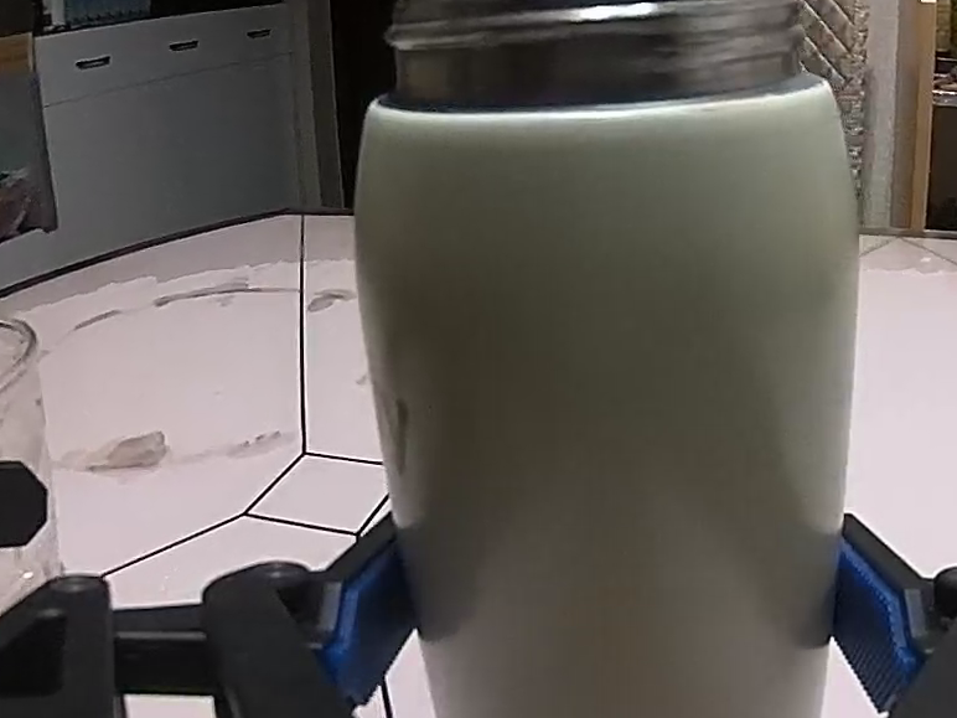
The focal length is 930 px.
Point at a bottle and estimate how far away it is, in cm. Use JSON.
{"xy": [605, 206], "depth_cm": 8.1}
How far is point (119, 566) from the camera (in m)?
0.252
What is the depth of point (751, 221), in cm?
8.6
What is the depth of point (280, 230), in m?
0.616
